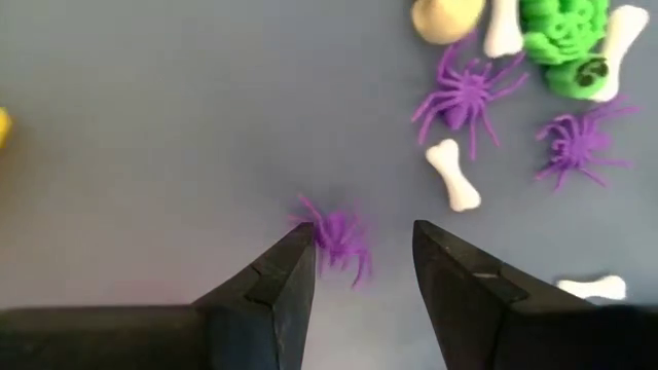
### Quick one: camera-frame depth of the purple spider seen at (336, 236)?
About 11.2 cm.

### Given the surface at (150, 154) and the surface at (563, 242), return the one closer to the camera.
The surface at (150, 154).

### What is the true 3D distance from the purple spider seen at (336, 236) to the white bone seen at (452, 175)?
About 4.2 cm.

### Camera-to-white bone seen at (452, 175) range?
About 10.3 cm.

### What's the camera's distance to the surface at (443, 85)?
About 9.5 cm.

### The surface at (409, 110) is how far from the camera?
About 9.8 cm.

